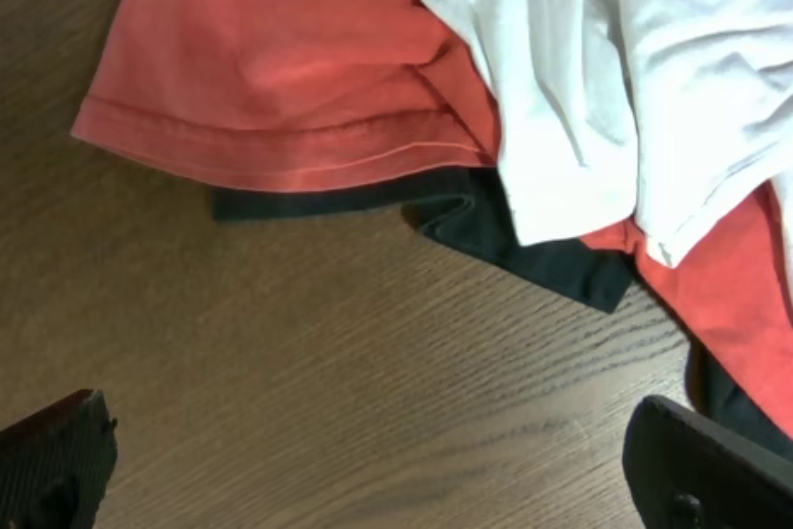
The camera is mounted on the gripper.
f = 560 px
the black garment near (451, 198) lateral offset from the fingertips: right: 28 millimeters
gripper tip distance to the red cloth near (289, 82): 134 millimeters
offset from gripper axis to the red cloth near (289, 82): left: 29 millimeters and up: 34 millimeters
